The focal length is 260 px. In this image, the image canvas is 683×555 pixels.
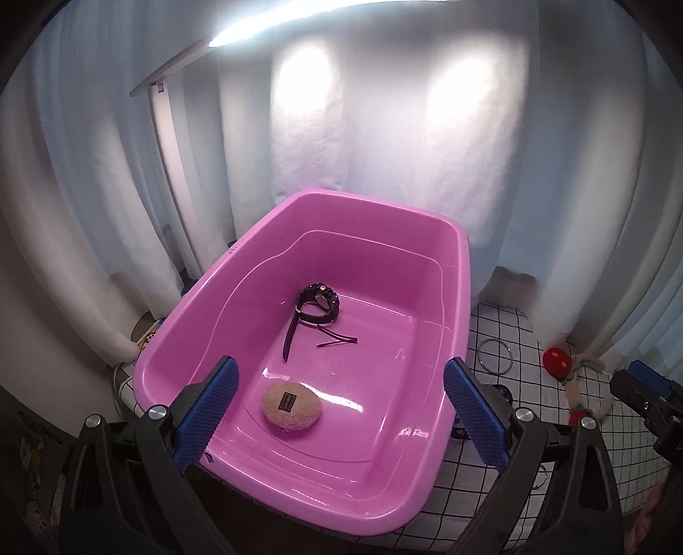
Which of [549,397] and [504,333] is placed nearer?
[549,397]

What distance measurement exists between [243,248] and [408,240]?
22.3cm

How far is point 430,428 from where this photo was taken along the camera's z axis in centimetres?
15.3

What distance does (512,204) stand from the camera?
271 millimetres

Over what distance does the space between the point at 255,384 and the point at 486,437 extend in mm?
345

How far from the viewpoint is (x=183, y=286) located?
487 millimetres

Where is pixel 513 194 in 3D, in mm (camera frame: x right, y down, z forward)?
(211, -111, 258)

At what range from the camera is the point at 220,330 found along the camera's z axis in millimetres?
272

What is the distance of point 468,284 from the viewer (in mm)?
241

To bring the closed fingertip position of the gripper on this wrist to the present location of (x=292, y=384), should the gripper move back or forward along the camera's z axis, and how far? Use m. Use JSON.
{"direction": "forward", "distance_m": 0.193}

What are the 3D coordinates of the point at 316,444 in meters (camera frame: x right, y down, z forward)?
(-0.034, 0.207, 0.297)

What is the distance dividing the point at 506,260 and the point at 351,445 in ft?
1.30

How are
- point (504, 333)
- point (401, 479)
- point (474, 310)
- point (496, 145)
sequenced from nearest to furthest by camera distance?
point (401, 479), point (496, 145), point (504, 333), point (474, 310)

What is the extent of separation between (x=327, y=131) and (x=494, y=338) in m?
0.44

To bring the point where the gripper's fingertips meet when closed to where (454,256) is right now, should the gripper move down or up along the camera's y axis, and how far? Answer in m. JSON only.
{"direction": "up", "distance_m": 0.068}

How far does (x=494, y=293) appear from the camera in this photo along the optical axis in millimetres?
453

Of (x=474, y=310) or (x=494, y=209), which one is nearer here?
(x=494, y=209)

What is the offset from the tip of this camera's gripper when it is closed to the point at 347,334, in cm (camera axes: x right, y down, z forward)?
(0.9, 4.3, 28.7)

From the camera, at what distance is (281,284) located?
378 millimetres

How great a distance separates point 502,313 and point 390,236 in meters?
0.29

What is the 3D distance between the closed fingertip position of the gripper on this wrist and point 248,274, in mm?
213

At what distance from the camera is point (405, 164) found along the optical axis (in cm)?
36.8

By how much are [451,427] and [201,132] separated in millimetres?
546

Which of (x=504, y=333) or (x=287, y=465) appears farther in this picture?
(x=504, y=333)

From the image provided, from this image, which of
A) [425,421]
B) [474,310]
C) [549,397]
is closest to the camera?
[425,421]

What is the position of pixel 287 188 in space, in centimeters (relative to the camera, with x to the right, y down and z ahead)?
(-8.1, -14.4, 36.5)

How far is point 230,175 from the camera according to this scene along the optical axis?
41.0 cm
